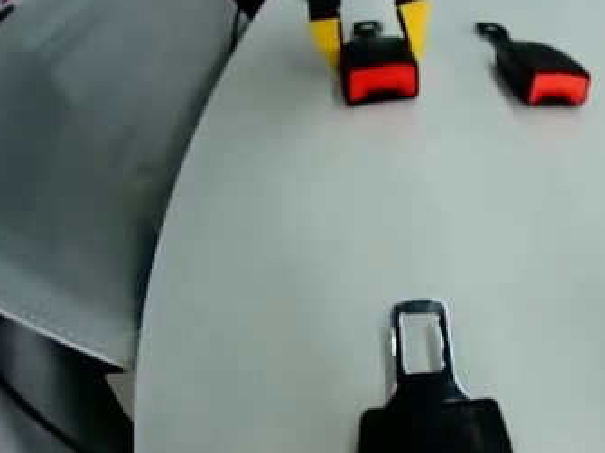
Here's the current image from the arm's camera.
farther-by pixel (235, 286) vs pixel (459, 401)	7 centimeters
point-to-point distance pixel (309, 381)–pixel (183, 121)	26 centimeters
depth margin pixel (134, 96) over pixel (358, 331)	12 centimeters
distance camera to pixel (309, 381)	14 centimeters
